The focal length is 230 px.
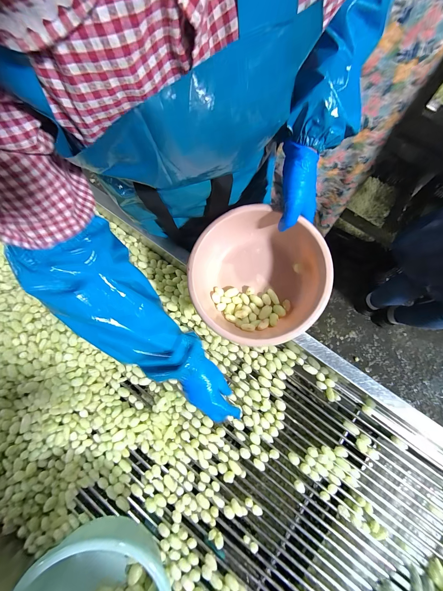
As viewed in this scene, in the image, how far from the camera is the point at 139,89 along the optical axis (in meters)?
0.153

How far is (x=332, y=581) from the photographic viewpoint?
452mm

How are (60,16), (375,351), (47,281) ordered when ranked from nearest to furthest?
(60,16)
(47,281)
(375,351)

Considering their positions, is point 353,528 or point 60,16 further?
point 353,528

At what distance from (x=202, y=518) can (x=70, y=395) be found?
384mm

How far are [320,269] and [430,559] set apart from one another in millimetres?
604

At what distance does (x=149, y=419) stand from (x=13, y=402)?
32.3cm

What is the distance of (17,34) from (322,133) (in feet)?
1.063

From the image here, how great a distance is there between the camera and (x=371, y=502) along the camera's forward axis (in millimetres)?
463

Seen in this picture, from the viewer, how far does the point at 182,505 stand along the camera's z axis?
47.1 centimetres

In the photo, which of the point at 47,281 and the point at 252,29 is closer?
the point at 252,29

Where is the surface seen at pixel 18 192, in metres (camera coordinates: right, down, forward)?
(-0.184, -0.093, 0.205)

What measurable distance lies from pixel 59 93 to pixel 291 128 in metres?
0.292

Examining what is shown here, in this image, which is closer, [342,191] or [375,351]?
[342,191]

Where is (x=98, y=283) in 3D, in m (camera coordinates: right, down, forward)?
(-0.161, -0.015, 0.298)

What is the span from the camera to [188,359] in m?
0.377

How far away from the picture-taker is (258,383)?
20.54 inches

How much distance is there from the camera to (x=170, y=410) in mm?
516

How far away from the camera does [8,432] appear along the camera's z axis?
1.690 feet

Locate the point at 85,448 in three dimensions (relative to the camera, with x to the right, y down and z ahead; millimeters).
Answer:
(-304, 342, 509)

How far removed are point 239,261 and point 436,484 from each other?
0.612m

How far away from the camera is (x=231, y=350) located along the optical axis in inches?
21.27

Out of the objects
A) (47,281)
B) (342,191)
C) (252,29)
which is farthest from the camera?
(342,191)
